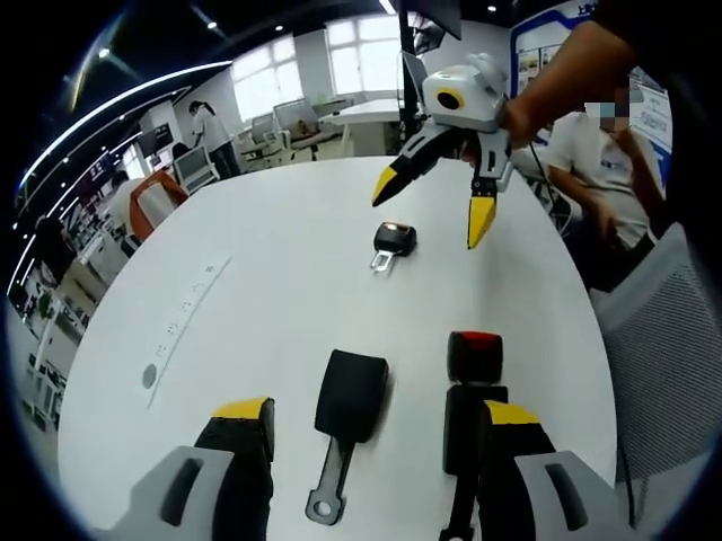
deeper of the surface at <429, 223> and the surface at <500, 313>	The surface at <429, 223>.
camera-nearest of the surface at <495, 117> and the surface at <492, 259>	The surface at <495, 117>.
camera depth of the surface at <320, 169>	585 millimetres.
